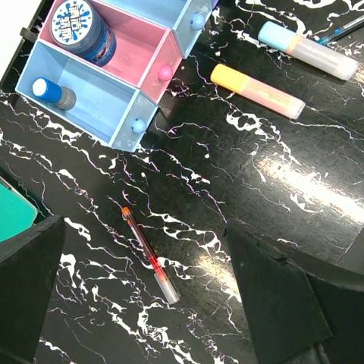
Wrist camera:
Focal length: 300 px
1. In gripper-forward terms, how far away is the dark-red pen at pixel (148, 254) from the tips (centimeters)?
10.4
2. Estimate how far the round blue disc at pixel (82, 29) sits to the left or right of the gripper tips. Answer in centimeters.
left: 8.3
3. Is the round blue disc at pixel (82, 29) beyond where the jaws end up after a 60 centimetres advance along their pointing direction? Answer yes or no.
No
